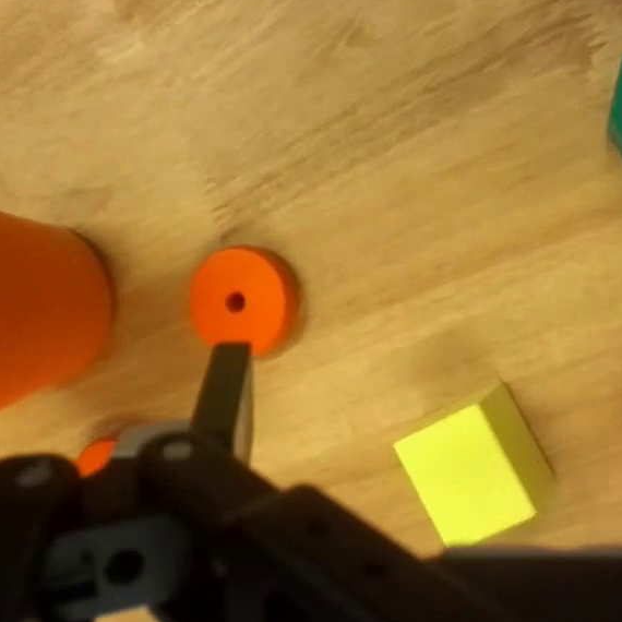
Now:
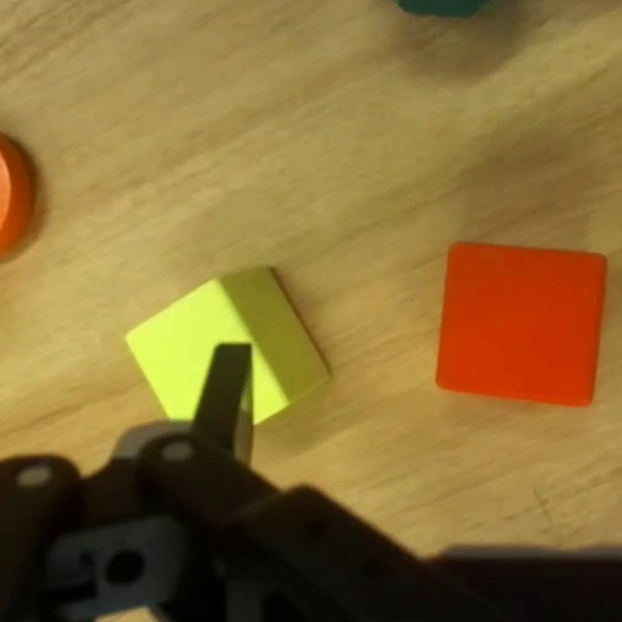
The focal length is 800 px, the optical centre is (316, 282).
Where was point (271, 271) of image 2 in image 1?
[505, 386]
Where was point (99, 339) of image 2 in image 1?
[349, 430]
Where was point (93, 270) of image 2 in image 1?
[345, 371]
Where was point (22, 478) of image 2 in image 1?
on the gripper
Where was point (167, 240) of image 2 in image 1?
[412, 352]
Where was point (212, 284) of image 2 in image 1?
[473, 408]
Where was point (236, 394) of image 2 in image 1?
on the gripper
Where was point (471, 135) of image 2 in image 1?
out of view
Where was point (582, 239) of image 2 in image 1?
out of view
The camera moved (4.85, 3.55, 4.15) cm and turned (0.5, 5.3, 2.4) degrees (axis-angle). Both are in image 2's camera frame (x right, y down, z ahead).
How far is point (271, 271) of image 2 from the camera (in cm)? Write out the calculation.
Match in image 1: (505, 386)
Lens distortion: small
With the camera's turn undone = (505, 386) rotated by (-0.5, -5.3, -2.4) degrees = (433, 385)
Parallax in x = 433 − 271 = 162 px
Pixels from centre = 433 − 316 = 117 px
Depth = (focal length × move right − pixels from centre × move ahead) / parallax = (800 × 4.85 − 117 × 4.15) / 162 = (3880 − 485.55) / 162 = 3394.45 / 162 = 21.0 cm
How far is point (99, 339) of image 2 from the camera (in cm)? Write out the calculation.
Match in image 1: (349, 430)
Lens distortion: small
With the camera's turn undone = (349, 430) rotated by (-0.5, -5.3, -2.4) degrees = (281, 437)
Parallax in x = 281 − 99 = 182 px
Pixels from centre = 281 − 316 = -35 px
Depth = (focal length × move right − pixels from centre × move ahead) / parallax = (800 × 4.85 − (-35) × 4.15) / 182 = (3880 − (-145.25)) / 182 = 4025.25 / 182 = 22.1 cm
